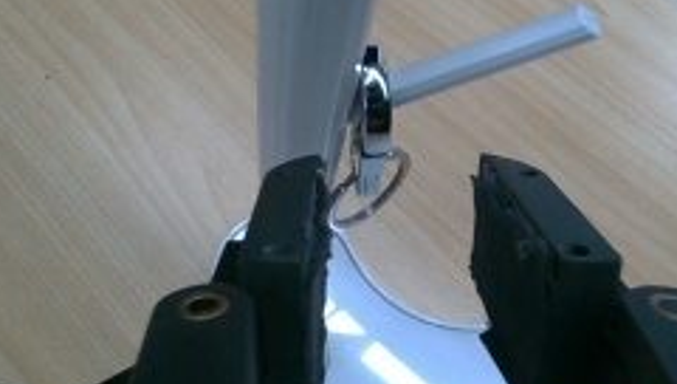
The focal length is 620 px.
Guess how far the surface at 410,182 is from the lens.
28.0cm

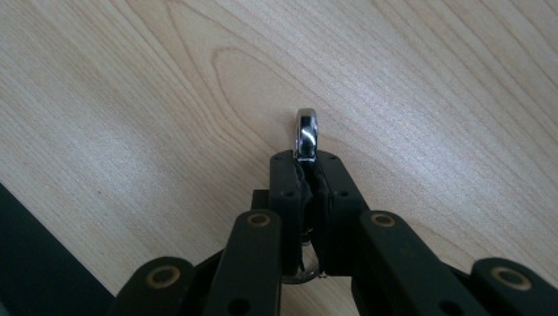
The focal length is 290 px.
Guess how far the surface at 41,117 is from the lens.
11.4cm

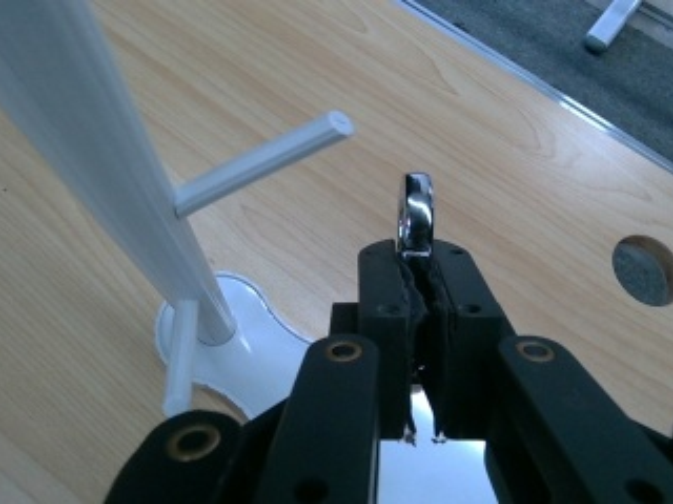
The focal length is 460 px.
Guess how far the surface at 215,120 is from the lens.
30.1cm

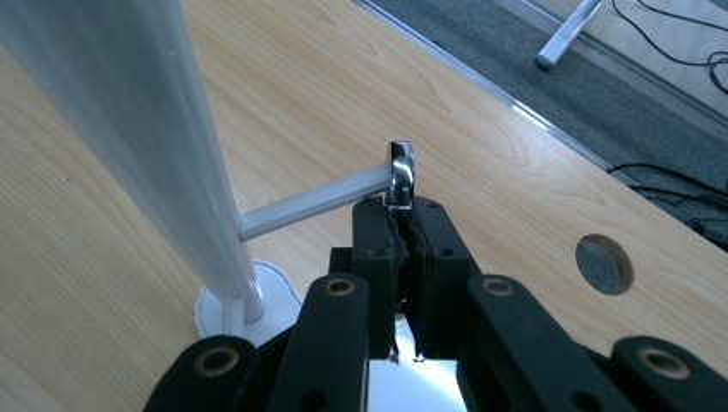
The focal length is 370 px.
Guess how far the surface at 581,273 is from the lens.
28.4cm

